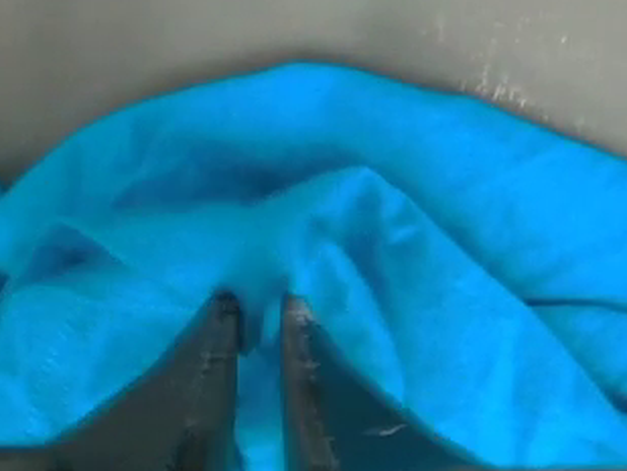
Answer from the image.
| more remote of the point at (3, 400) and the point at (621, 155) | The point at (621, 155). |
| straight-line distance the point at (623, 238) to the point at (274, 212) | 8.2 cm. |
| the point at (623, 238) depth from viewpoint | 18.3 cm. |
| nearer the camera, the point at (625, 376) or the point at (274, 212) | The point at (274, 212). |
